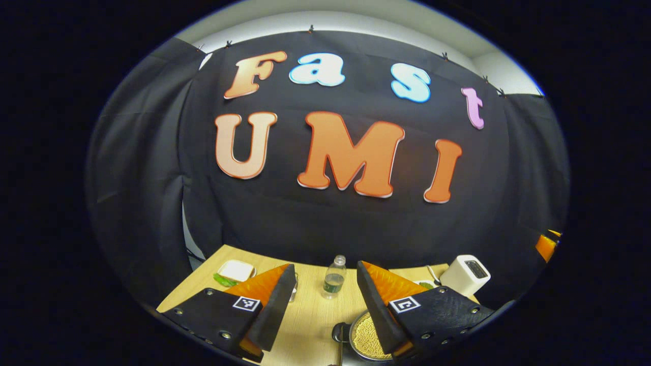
Question: Estimate how far from the lens the spot at (270, 216) is. Report lengths in centimetres.
Answer: 68.1 centimetres.

Question: Distance, the spot at (351, 183) to the spot at (250, 154) (centimetres)?
Answer: 43.1 centimetres.

Question: Find the depth of the spot at (353, 123). Report lengths in centimetres.
Answer: 54.9 centimetres.

